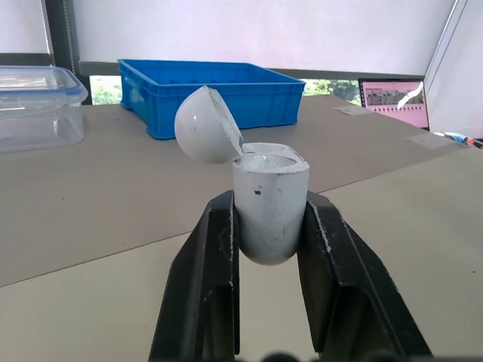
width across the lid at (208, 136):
1.5 centimetres
